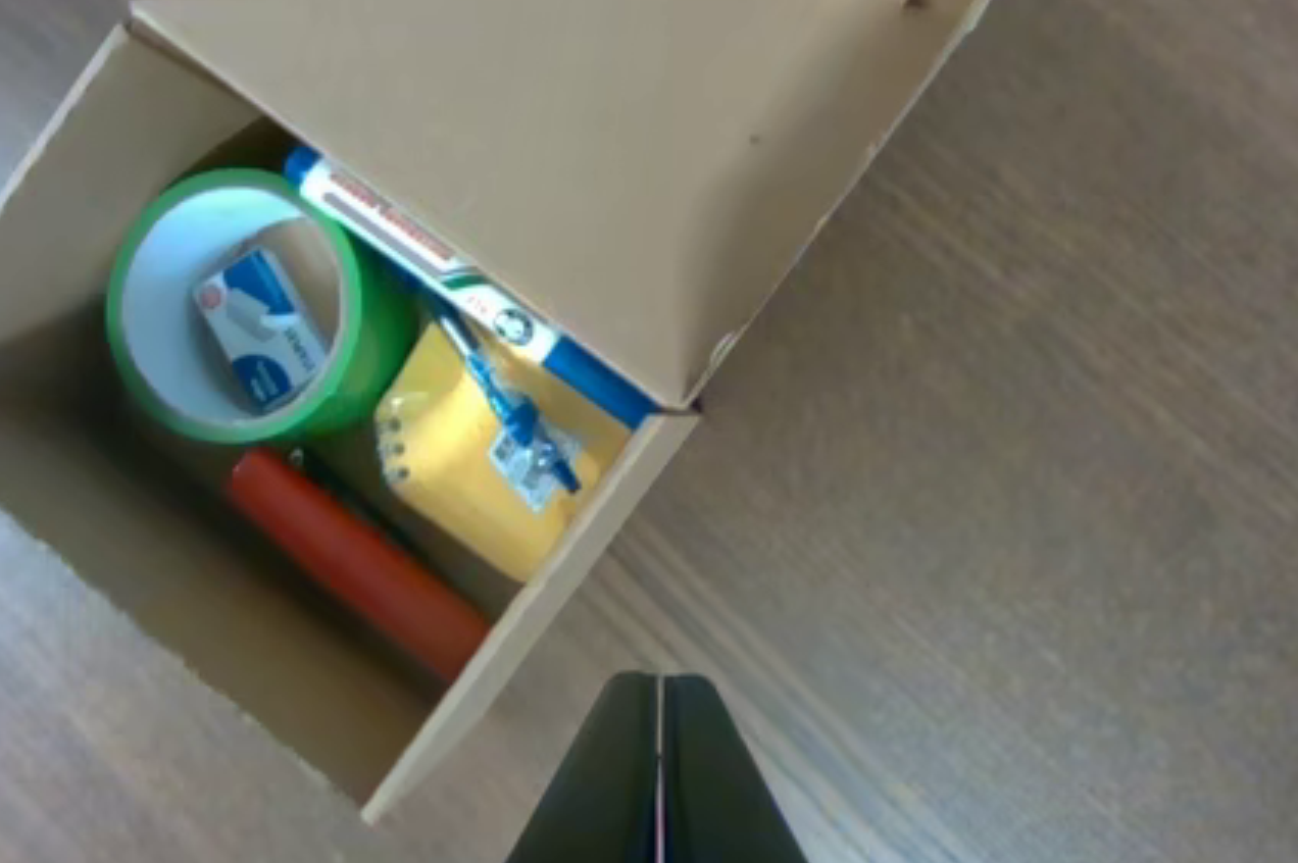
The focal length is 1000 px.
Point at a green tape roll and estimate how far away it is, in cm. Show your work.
Location: (221, 206)
Edge pixels: (133, 230), (366, 419)
Apparent span = sqrt((366 - 133)**2 + (419 - 230)**2) = 300 px
Physical span ~ 9.8 cm
Depth = focal length * physical span / apparent span = 1000 * 9.8 / 300 = 32.7 cm
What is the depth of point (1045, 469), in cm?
33.5
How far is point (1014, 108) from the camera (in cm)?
34.3
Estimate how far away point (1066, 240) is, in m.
0.34
